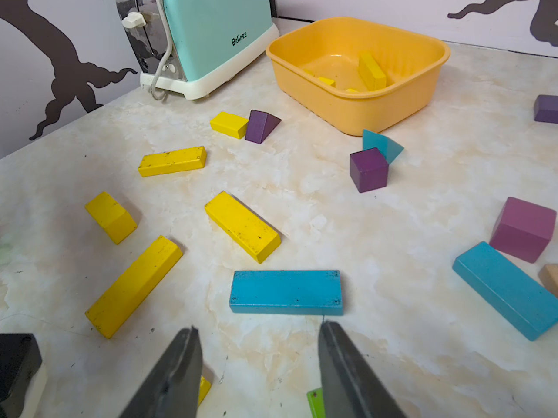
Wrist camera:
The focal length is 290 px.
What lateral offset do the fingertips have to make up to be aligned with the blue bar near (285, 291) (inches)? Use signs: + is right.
0.8
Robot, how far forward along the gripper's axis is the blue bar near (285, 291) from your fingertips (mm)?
111
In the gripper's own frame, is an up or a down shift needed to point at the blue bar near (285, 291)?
down
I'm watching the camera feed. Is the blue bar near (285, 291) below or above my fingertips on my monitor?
above
